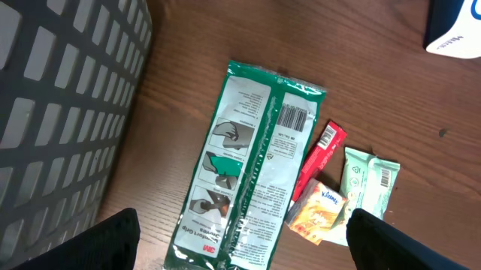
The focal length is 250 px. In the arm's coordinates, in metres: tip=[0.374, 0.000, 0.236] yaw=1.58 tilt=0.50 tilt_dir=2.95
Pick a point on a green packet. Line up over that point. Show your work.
Green packet: at (251, 165)
Going straight down, the gripper lands at: (222, 166)
Offset right in the picture ≈ 0.038 m
Offset up in the picture ≈ 0.002 m
Picture right, in the arm's axes = (cos(yaw), sin(yaw)) = (cos(1.58), sin(1.58)) = (-0.009, 1.000)
Picture up, in the arm's axes = (-sin(yaw), cos(yaw)) = (-1.000, -0.009)
Move = offset right × picture right + offset up × picture up = 0.038 × (-0.009, 1.000) + 0.002 × (-1.000, -0.009) = (-0.002, 0.038) m
Target = tip + move = (0.374, 0.000) + (-0.002, 0.038) = (0.372, 0.038) m
Length of the move = √((-0.002)² + 0.038²) = 0.038 m
Lined up to begin with (within 0.02 m)? 0.038 ≥ 0.02, so no
